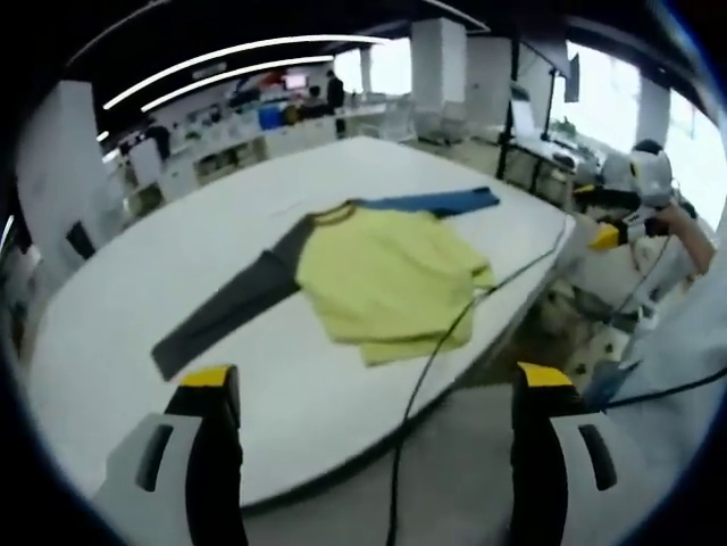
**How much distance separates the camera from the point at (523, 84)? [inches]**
It's 112 inches away.

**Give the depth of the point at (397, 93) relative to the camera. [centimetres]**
Estimated at 417 centimetres.

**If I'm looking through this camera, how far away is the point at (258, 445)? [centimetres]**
Around 21 centimetres.

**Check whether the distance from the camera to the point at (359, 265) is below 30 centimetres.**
No

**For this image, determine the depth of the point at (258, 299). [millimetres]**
Roughly 380 millimetres from the viewpoint.

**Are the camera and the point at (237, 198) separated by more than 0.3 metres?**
Yes

